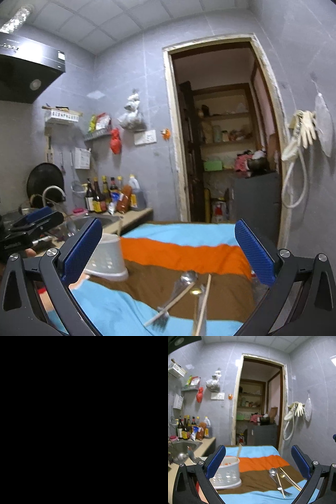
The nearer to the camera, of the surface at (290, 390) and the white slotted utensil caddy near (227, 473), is the white slotted utensil caddy near (227, 473).
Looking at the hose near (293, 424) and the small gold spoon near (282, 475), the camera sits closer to the small gold spoon.
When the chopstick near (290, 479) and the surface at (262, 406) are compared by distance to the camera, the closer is the chopstick near (290, 479).
